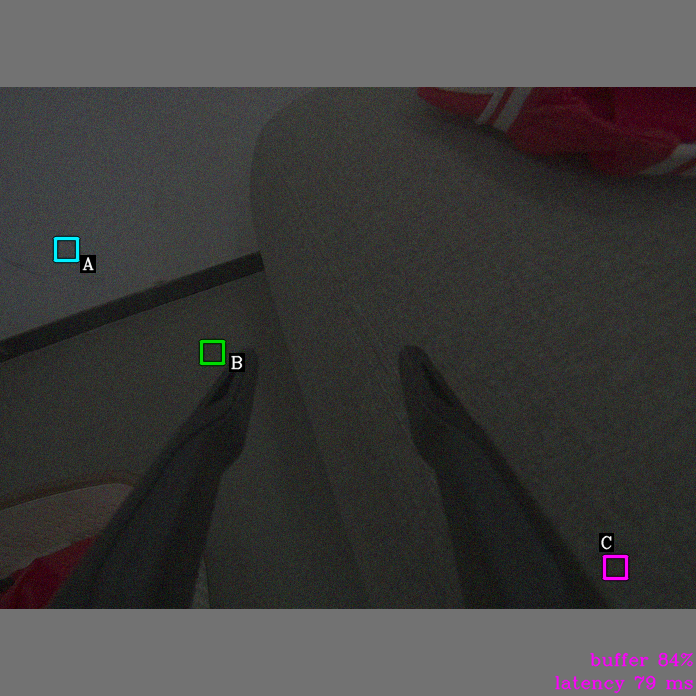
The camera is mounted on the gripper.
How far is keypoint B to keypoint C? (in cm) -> 60.9
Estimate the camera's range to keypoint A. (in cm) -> 57.8
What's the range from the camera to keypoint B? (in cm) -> 62.0
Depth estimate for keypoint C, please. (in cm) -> 9.9
